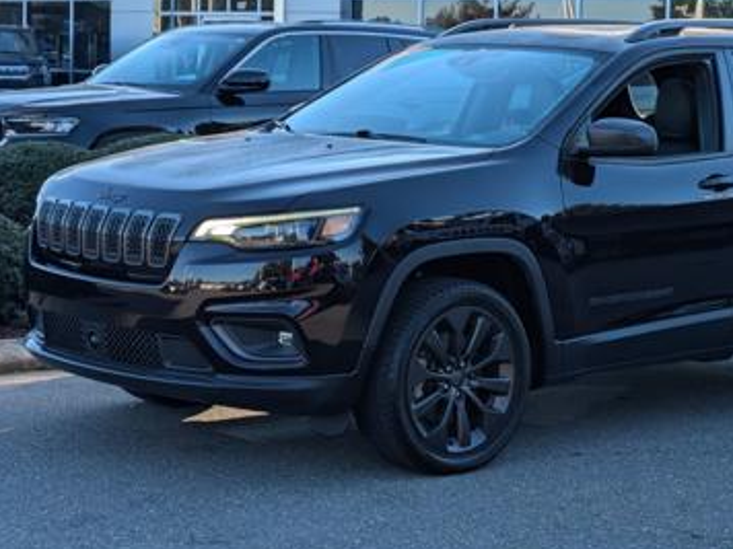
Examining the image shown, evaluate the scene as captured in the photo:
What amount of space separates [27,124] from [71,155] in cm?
159

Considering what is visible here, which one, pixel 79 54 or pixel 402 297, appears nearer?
pixel 402 297

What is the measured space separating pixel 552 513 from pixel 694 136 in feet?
6.89

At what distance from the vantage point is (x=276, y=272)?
5.86 meters

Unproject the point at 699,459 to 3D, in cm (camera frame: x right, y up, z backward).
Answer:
(141, -79, -672)

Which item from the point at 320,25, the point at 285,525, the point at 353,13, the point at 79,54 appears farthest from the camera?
the point at 79,54

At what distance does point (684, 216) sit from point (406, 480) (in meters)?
1.71

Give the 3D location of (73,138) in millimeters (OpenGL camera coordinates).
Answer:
(-2176, 1013, -12013)

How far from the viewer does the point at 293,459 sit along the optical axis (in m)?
6.61

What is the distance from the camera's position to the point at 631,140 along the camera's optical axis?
6.44m

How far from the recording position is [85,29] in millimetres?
36616

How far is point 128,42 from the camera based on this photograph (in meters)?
33.9

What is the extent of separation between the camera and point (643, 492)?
6.20m

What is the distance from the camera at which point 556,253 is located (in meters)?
6.42

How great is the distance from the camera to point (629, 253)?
6.65m

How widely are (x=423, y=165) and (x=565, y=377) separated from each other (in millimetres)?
1103

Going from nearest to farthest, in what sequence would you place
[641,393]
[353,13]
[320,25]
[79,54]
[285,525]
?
1. [285,525]
2. [641,393]
3. [320,25]
4. [353,13]
5. [79,54]

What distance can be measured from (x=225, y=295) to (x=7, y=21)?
112 feet

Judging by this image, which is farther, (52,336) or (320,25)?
(320,25)

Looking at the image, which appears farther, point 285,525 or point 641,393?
point 641,393

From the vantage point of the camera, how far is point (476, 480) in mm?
6304

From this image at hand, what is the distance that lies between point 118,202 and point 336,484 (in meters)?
1.37

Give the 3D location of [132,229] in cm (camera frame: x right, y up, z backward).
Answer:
(-88, 17, -608)
